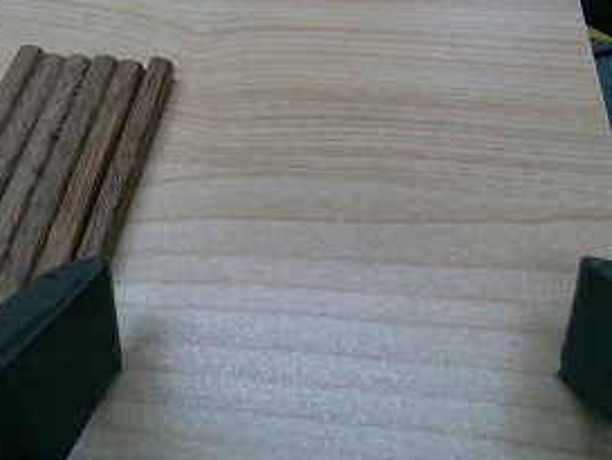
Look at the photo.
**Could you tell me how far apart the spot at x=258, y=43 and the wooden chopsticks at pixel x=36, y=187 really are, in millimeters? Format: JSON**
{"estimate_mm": 72}

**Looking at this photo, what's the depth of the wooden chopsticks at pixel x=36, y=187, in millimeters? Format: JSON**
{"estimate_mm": 108}

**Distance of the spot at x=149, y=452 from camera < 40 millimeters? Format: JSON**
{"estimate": false}

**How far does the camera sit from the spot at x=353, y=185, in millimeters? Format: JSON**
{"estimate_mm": 118}

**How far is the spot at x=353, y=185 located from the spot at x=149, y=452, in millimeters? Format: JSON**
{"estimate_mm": 72}

